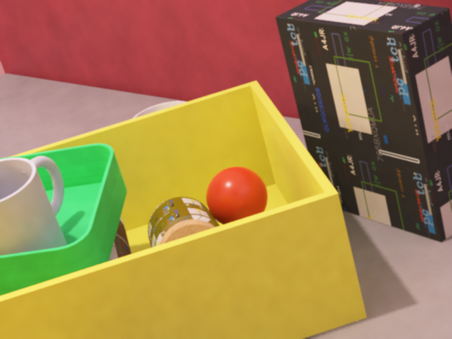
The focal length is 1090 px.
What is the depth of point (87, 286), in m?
0.852
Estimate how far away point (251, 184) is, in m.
0.978
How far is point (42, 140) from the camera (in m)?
1.482
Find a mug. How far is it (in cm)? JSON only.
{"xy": [29, 206], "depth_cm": 91.8}
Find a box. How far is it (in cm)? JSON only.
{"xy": [377, 106], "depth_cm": 97.5}
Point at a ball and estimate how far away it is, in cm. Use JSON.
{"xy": [236, 195], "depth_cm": 97.2}
